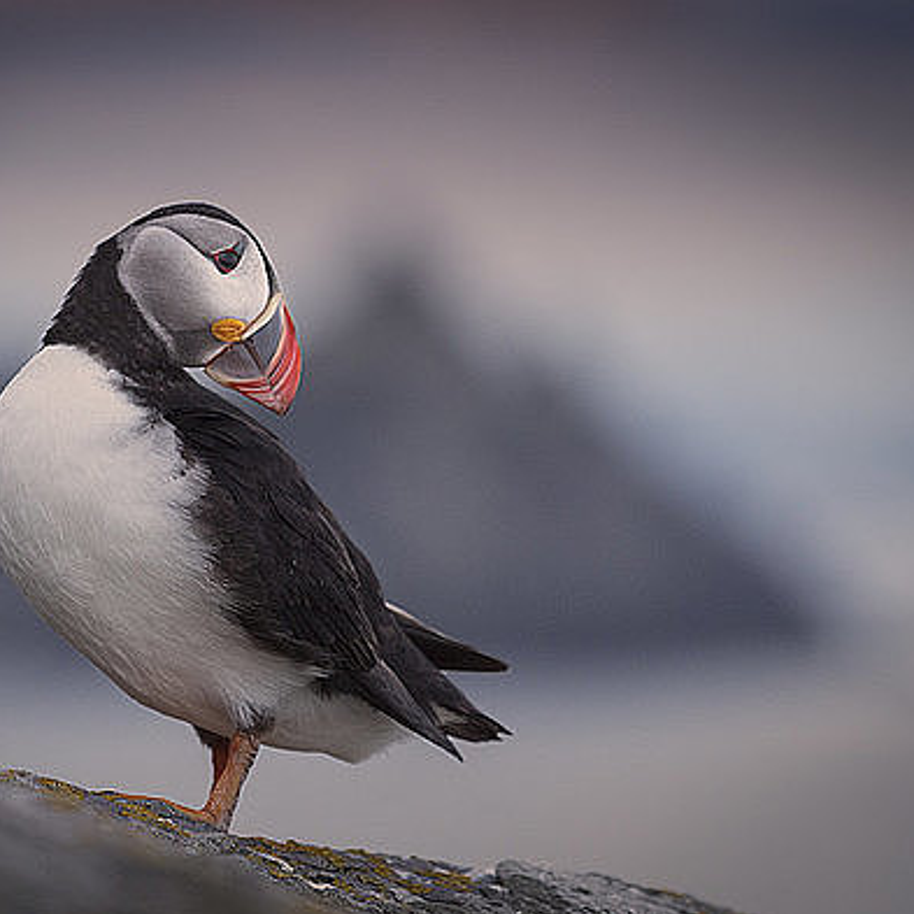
How far off is point (168, 647) from whoever took this picture?
Options: 189 centimeters | 87 centimeters
87 centimeters
How far off is the puffin from whoever took this picture?
Options: 602 centimeters | 86 centimeters | 164 centimeters | 314 centimeters
86 centimeters
How far off is point (122, 536) from whoever took this picture?
Options: 85 centimeters | 47 centimeters
85 centimeters
